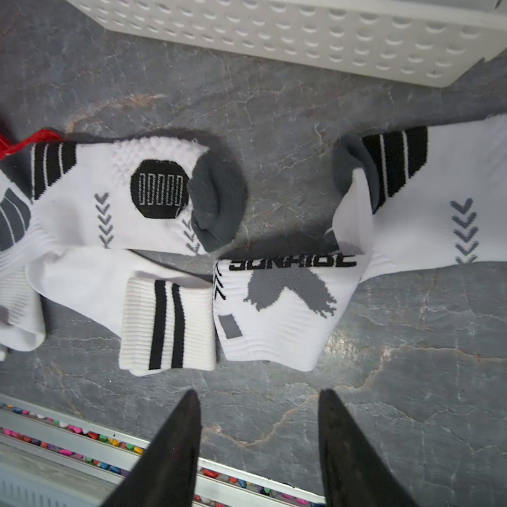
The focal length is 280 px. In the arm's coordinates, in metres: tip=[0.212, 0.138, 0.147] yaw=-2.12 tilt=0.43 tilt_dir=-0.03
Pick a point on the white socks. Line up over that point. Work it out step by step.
White socks: pixel (287, 316)
Going straight down, the gripper lands at: (290, 314)
Offset right in the picture ≈ -0.001 m
Offset up in the picture ≈ -0.002 m
Picture right, in the arm's axes = (cos(yaw), sin(yaw)) = (cos(-2.12), sin(-2.12)) = (-0.522, -0.853)
Picture up, in the arm's axes = (-sin(yaw), cos(yaw)) = (0.853, -0.522)
Move = offset right × picture right + offset up × picture up = -0.001 × (-0.522, -0.853) + (-0.002) × (0.853, -0.522) = (-0.001, 0.002) m
New position = tip + move = (0.212, 0.138) + (-0.001, 0.002) = (0.211, 0.140) m
Length of the move = √((-0.001)² + 0.002²) = 0.002 m
Lined up before the move (within 0.02 m)? 0.002 < 0.02, so yes
